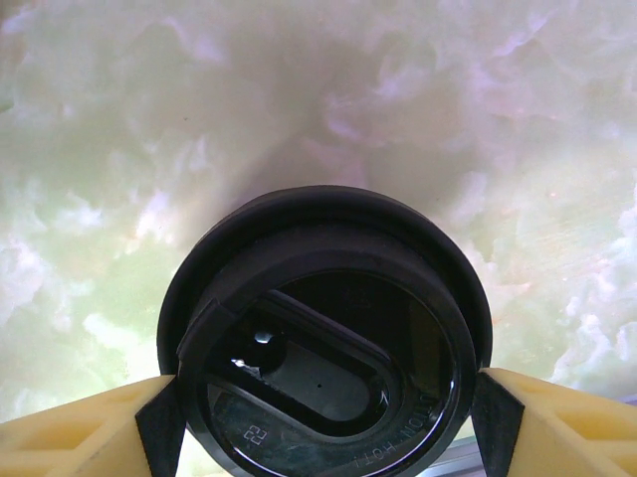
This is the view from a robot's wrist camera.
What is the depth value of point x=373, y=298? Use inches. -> Somewhere near 3.3 in.
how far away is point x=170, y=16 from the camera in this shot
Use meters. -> It's roughly 0.151 m from the lens.
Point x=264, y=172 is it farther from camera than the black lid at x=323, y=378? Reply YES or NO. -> YES
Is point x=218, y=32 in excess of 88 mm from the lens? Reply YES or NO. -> YES
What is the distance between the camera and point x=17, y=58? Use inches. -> 6.1 in, roughly.
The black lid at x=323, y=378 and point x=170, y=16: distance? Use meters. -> About 0.148 m apart.
